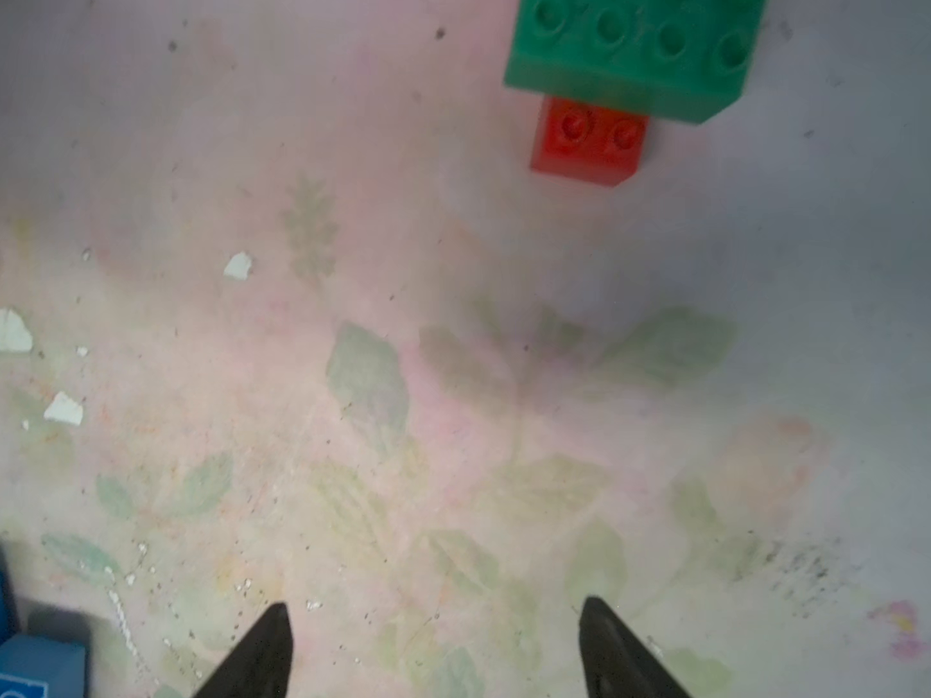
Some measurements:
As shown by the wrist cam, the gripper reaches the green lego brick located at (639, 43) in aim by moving up.
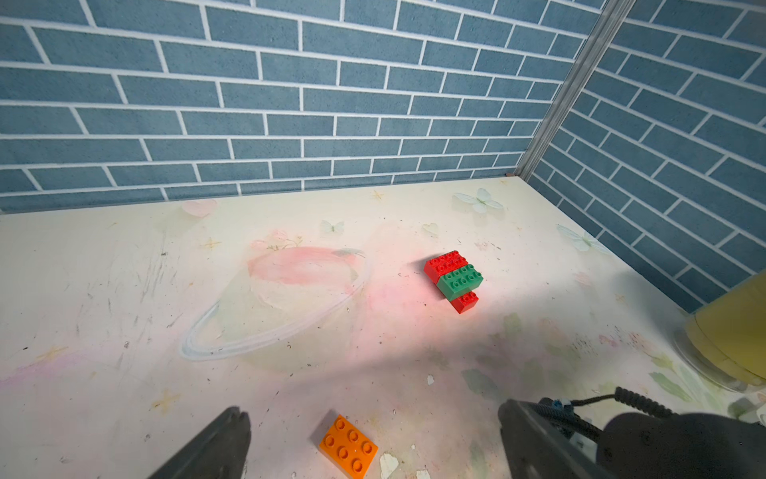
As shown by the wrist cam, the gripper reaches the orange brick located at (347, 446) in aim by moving down.
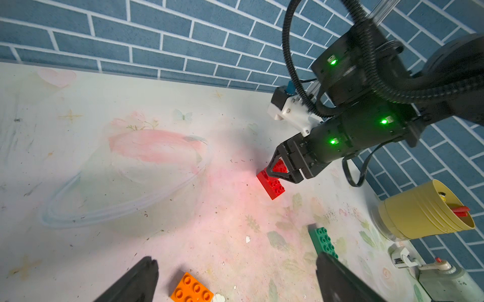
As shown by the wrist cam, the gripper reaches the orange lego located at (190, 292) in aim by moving down.
